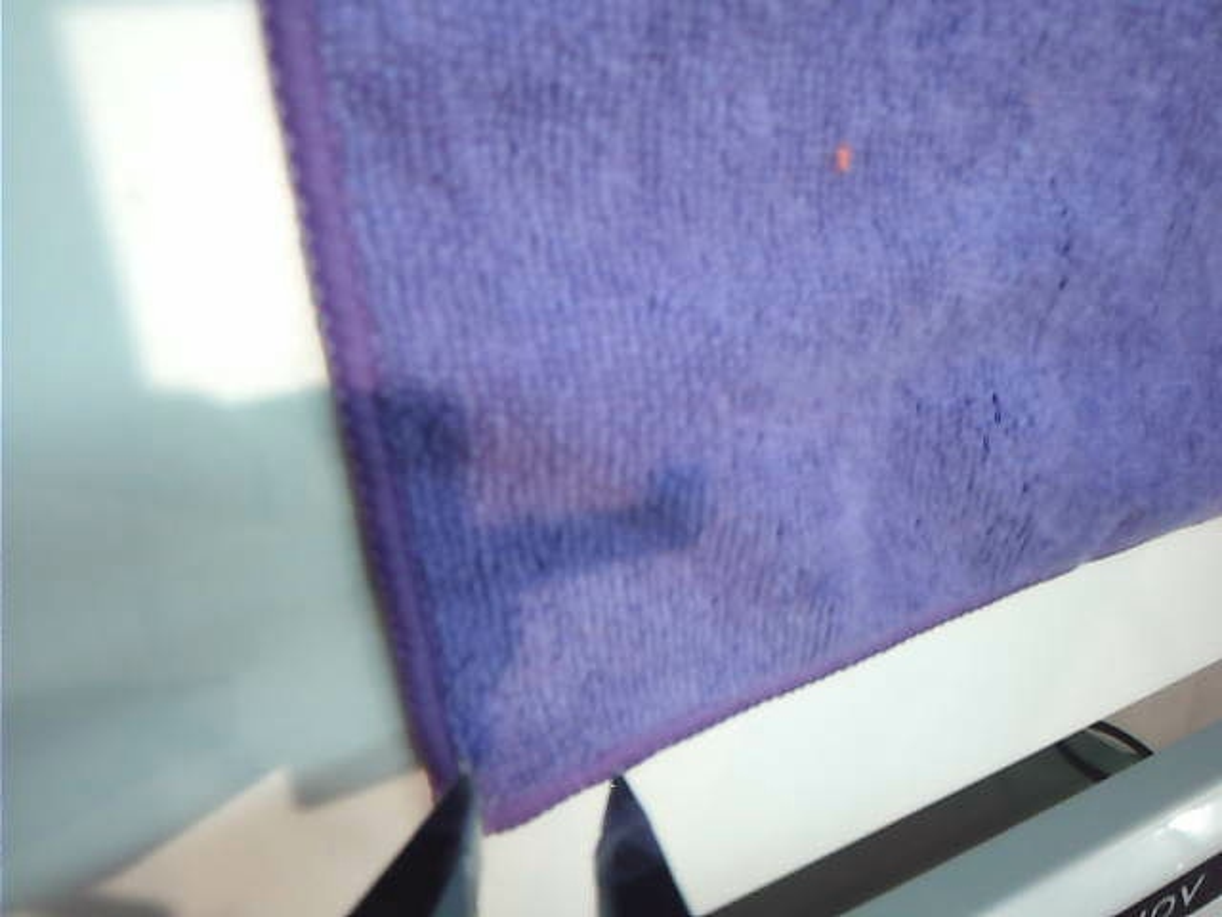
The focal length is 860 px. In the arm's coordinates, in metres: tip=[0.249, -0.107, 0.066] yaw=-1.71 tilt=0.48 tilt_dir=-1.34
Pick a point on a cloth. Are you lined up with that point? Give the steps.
Cloth: pixel (770, 333)
Going straight down, the gripper lands at: (461, 656)
Gap right in the image ≈ 0.044 m
Gap up in the image ≈ 0.045 m
Image right, in the arm's axes = (cos(yaw), sin(yaw)) = (cos(-1.71), sin(-1.71)) = (-0.139, -0.990)
Image up, in the arm's axes = (-sin(yaw), cos(yaw)) = (0.990, -0.139)
Move = gap right * image right + gap up * image up = 0.044 * (-0.139, -0.990) + 0.045 * (0.990, -0.139) = (0.038, -0.050) m
Target = tip + move = (0.249, -0.107) + (0.038, -0.050) = (0.287, -0.157) m
Distance to move = sqrt(0.038^2 + (-0.050)^2) = 0.063 m
Lined up (within 0.02 m)? 0.063 >= 0.02, so no
